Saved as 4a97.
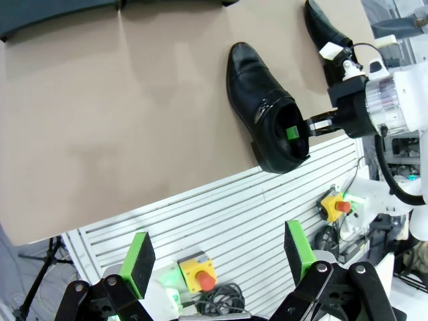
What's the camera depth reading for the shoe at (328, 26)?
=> approximately 51.5cm
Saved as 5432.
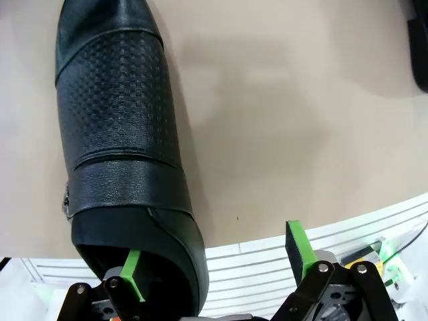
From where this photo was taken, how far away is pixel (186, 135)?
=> approximately 18.6cm
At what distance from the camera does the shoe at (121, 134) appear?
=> approximately 11.8cm
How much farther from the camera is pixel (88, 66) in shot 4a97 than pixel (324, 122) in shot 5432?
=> 16.4cm
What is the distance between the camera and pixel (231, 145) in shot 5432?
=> approximately 19.0cm
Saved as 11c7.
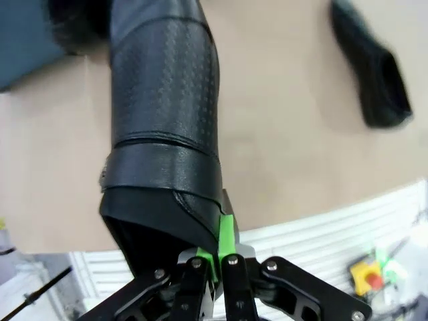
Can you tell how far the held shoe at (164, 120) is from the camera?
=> approximately 11.0cm
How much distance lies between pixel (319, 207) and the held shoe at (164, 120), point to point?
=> approximately 37.3cm
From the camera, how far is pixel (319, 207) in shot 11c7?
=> approximately 40.3cm
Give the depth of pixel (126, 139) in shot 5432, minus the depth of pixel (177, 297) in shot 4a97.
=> -42.8cm
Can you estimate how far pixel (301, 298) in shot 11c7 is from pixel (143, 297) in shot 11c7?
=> approximately 6.5cm
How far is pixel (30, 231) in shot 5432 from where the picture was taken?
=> approximately 21.7cm
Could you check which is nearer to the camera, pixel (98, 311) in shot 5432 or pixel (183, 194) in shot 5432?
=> pixel (98, 311) in shot 5432
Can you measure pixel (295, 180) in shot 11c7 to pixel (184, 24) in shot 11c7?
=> approximately 33.5cm
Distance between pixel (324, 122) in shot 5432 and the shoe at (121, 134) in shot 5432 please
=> approximately 15.5cm
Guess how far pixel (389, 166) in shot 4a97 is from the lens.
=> approximately 223.7cm
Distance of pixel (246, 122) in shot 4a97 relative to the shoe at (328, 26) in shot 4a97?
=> approximately 37.2cm
